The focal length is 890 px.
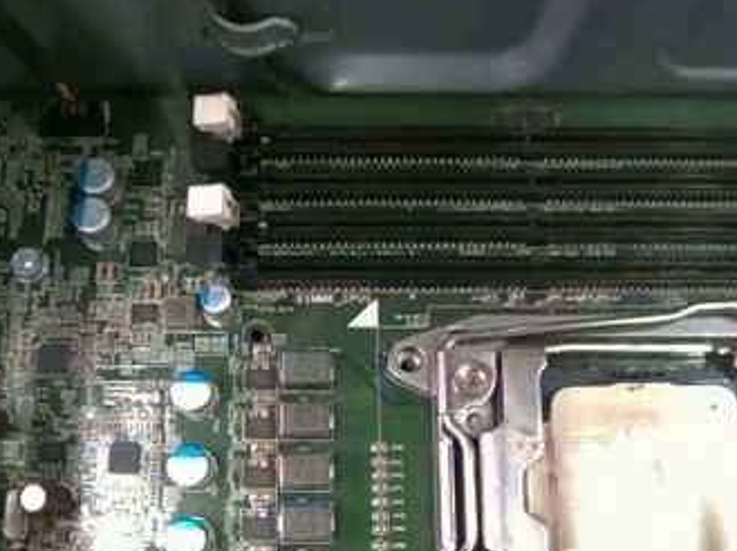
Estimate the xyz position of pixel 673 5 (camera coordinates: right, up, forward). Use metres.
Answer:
(0.061, 0.054, 0.180)

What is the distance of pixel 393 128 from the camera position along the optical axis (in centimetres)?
20.3

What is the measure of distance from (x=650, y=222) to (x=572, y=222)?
0.018 m

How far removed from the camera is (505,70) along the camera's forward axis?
0.206 m

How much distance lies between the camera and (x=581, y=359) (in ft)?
0.614

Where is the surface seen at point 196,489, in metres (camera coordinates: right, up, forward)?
(-0.035, -0.044, 0.179)

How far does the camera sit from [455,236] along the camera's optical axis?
19.7 cm

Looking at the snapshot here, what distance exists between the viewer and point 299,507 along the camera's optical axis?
174mm

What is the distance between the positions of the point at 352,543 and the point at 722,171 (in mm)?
117

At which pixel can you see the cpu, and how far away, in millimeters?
(644,500), 175 millimeters

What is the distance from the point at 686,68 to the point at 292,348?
109 millimetres

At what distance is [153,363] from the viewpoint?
0.618 ft

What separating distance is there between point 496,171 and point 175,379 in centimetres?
8.4

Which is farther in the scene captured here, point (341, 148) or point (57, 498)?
point (341, 148)

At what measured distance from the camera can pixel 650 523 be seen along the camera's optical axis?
0.174 m

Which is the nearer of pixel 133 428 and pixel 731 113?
pixel 133 428

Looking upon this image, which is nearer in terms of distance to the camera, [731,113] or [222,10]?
[222,10]

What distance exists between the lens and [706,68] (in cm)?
20.3
